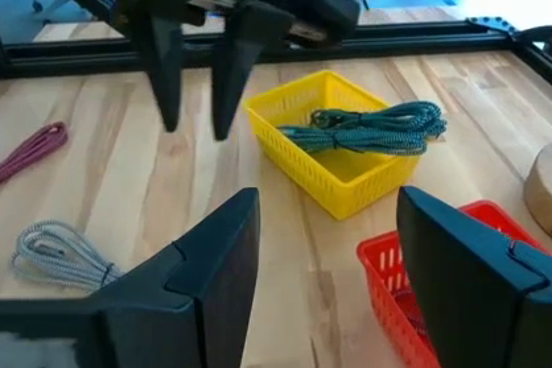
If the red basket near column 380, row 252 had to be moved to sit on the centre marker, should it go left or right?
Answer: Left
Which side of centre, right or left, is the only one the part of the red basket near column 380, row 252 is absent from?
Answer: Left
